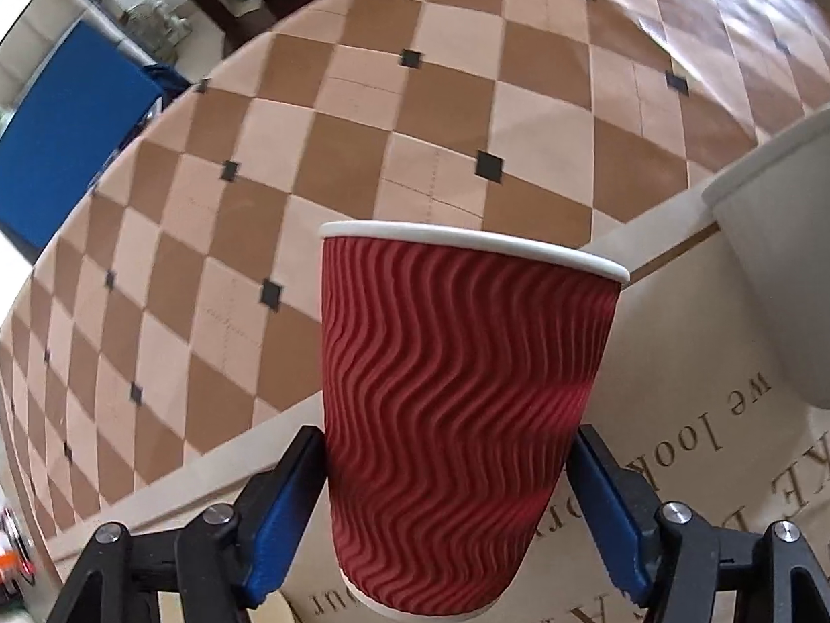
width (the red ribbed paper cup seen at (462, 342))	0.063 m
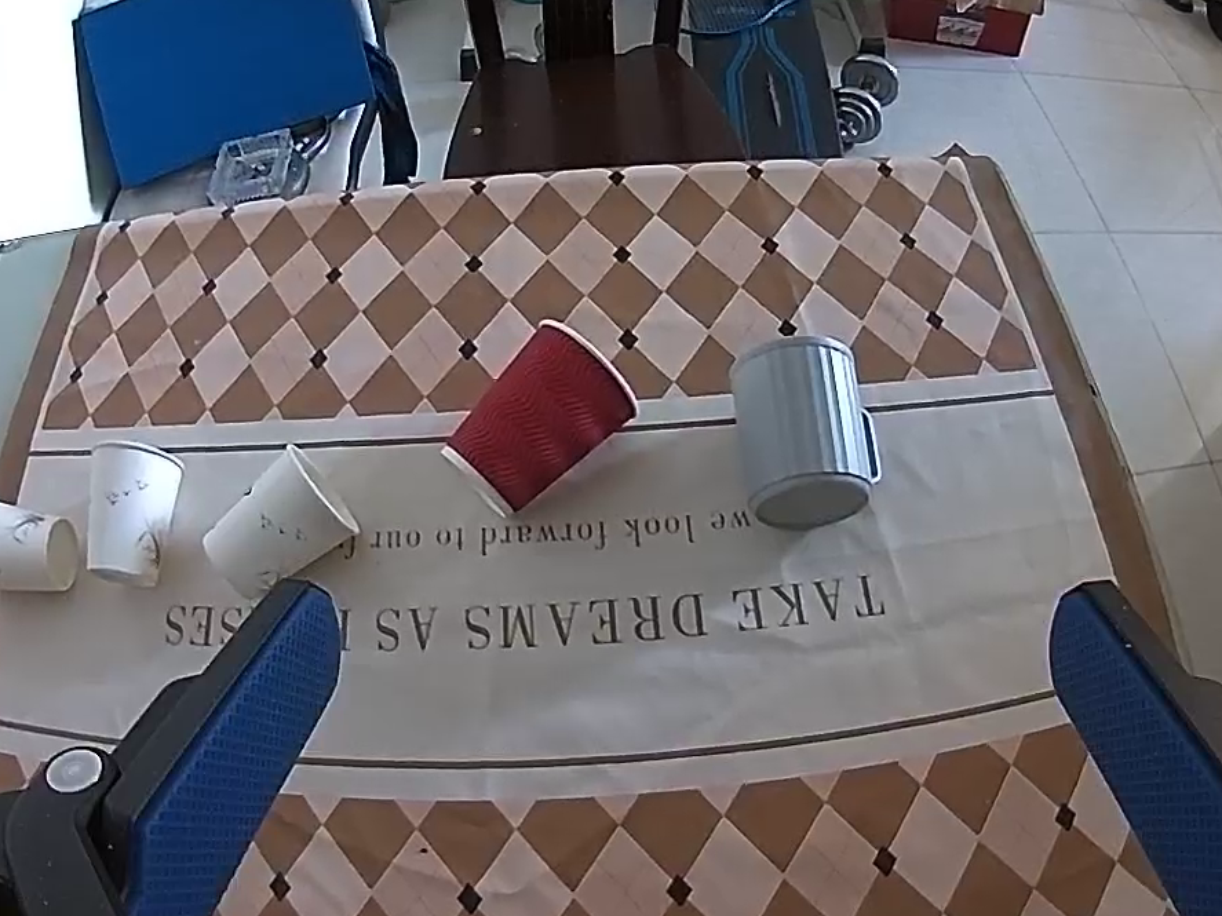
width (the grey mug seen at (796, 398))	0.085 m
